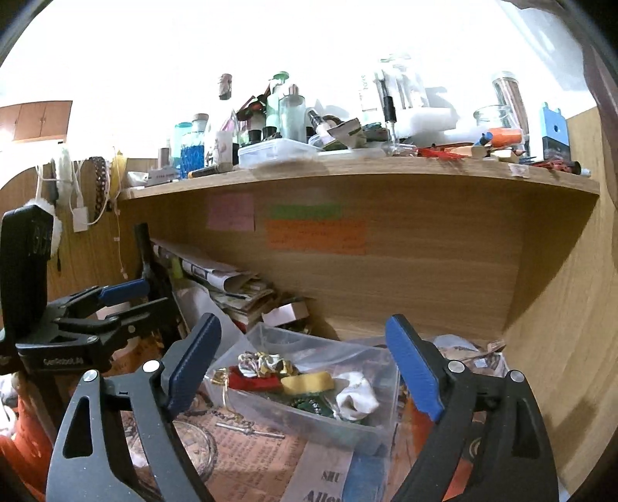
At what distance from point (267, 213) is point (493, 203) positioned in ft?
1.479

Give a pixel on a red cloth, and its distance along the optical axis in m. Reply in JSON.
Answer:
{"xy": [251, 382], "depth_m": 0.275}

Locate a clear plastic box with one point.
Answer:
[359,436]

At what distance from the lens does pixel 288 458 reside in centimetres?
22.1

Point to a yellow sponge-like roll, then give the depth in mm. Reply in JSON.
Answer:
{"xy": [307, 382], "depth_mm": 268}

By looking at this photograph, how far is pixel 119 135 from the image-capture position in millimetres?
493

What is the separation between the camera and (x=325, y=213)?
1.478 feet

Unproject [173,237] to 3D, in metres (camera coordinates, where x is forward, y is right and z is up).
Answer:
(0.564, -0.345, 0.048)

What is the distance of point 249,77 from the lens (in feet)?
1.459

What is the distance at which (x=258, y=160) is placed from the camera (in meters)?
0.221

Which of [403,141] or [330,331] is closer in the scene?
[403,141]

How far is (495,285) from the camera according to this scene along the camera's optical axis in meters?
0.341

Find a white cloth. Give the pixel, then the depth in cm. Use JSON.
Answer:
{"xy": [355, 398], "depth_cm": 24.1}

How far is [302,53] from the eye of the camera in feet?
1.277

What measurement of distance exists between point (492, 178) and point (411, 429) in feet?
1.100

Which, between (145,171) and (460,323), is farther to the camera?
(145,171)

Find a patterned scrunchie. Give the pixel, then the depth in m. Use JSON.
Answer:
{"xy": [267, 362], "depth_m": 0.309}

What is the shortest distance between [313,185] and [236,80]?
1.170 ft

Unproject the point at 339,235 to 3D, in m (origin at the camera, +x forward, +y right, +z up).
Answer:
(0.451, 0.068, 0.038)

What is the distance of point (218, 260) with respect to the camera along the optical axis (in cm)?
59.0

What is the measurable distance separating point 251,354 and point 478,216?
44.2 cm

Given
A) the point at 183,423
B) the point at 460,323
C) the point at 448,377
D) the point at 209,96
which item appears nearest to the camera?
the point at 448,377
